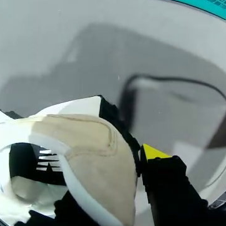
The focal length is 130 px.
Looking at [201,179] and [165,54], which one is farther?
[201,179]

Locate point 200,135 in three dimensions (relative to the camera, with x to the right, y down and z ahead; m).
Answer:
(0.182, 0.053, 0.234)

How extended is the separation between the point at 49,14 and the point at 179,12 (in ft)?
0.95

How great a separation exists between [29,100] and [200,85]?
322 millimetres

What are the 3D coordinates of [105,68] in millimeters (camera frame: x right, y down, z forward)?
(-12, -68, 199)

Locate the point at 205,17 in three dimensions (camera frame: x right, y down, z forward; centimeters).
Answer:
(25.9, -26.8, 23.4)

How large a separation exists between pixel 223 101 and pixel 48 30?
41.7 centimetres

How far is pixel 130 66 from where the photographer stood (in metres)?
0.20

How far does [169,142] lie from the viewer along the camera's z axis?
22.1 cm

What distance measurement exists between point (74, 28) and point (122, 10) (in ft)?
0.33

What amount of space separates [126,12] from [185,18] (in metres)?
0.15

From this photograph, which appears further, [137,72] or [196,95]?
[196,95]

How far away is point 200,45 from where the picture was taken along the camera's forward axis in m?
0.23

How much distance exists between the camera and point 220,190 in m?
0.26

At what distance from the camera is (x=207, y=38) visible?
23.4 centimetres

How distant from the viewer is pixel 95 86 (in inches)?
7.78

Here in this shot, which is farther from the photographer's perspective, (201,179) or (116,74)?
(201,179)

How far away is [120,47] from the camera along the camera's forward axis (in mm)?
201

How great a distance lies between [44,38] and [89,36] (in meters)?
0.08

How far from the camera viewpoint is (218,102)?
0.792 ft

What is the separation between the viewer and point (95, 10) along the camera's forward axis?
19.0 centimetres
